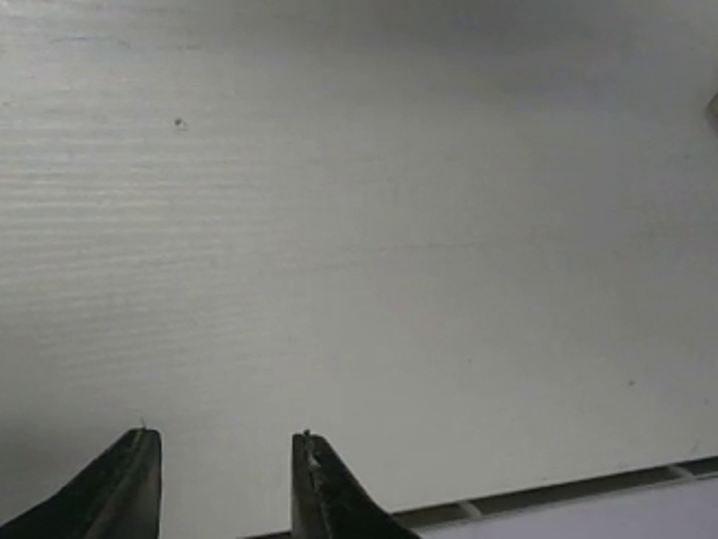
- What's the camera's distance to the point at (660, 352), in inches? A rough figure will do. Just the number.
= 13
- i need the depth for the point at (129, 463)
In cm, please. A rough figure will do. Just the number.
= 12
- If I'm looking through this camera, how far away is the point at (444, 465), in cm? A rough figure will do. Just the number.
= 30
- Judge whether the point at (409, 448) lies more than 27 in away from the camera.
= Nope
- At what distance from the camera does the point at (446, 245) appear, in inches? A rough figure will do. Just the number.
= 11
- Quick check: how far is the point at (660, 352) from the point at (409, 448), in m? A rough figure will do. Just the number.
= 0.11
